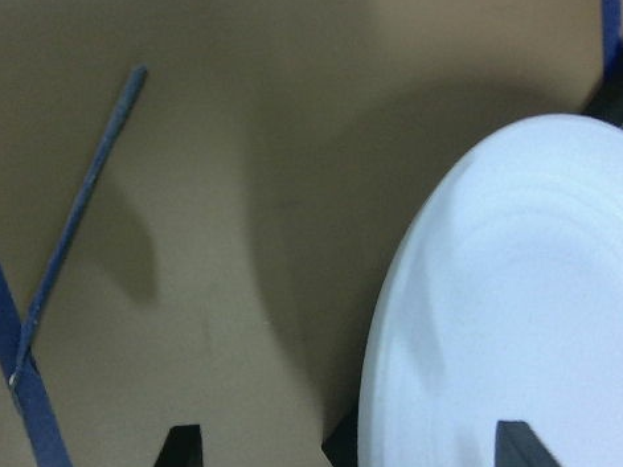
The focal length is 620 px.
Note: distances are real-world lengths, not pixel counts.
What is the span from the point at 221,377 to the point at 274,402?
0.079ft

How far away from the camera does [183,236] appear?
0.204 metres

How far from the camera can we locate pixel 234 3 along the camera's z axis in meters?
0.190

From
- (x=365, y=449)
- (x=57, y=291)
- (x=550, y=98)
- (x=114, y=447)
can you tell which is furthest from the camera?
(x=550, y=98)

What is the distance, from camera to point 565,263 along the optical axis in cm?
22.5

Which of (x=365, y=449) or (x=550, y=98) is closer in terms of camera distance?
(x=365, y=449)

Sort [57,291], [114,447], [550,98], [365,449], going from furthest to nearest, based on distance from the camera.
[550,98] → [114,447] → [57,291] → [365,449]

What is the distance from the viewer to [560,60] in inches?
9.40

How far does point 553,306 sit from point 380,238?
0.068 metres

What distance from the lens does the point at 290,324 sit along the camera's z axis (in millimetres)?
226

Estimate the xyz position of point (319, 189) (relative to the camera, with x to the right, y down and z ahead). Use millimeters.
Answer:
(3, -15, 216)

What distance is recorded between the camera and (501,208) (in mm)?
202

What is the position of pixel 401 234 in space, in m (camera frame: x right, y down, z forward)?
(0.034, 0.000, 0.234)

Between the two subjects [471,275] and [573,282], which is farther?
[573,282]

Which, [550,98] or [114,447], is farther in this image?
[550,98]

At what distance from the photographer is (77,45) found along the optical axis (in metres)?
0.178

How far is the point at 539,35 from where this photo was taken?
0.232m

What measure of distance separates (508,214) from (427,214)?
39mm

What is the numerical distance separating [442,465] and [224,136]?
0.406 ft

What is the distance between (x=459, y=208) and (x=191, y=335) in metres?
0.100

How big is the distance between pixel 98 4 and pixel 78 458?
0.488 ft

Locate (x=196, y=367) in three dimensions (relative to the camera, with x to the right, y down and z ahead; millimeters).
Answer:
(-40, 47, 217)

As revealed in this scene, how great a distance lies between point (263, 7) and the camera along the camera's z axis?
193 mm
